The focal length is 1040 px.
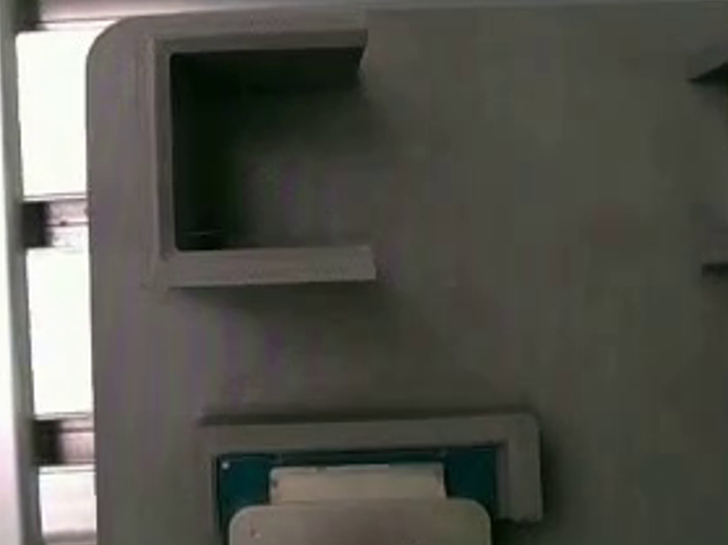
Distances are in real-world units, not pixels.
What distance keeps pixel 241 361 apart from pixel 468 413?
0.135ft

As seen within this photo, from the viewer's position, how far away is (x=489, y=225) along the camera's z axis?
0.609 feet

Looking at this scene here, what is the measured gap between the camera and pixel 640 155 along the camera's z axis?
18.7 cm

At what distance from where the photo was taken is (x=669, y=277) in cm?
18.8

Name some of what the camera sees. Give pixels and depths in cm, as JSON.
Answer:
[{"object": "cpu", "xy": [283, 541], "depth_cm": 16.9}]

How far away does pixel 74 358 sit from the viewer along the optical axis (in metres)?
0.188

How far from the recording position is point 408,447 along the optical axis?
17.3 centimetres

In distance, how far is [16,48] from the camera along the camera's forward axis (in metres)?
0.187

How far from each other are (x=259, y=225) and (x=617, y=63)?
2.76 inches

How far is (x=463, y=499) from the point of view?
0.562ft

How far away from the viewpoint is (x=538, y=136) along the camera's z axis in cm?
18.6

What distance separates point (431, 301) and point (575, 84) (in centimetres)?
4.6

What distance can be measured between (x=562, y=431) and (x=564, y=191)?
0.043 m

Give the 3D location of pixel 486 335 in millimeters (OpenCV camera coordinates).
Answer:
(22, 11, 186)

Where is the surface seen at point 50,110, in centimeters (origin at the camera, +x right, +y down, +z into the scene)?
(-5.8, -3.0, 18.7)
